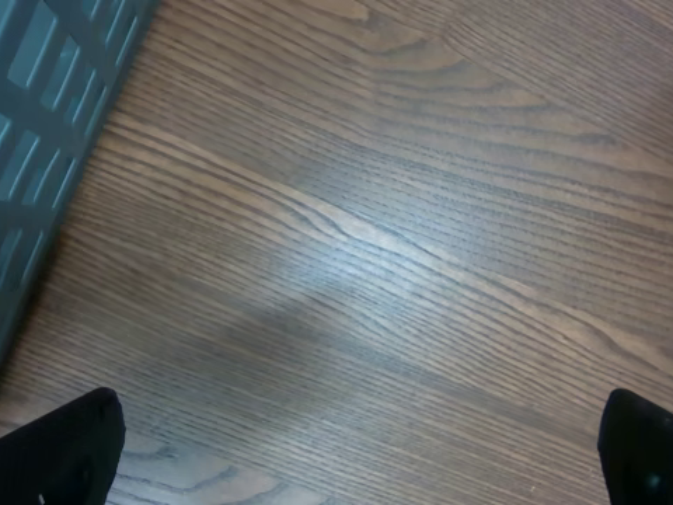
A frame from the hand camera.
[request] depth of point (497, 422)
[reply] 28.5 cm
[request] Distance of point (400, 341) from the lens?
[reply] 27.8 cm
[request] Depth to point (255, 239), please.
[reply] 26.7 cm
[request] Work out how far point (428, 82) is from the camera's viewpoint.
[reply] 28.4 cm
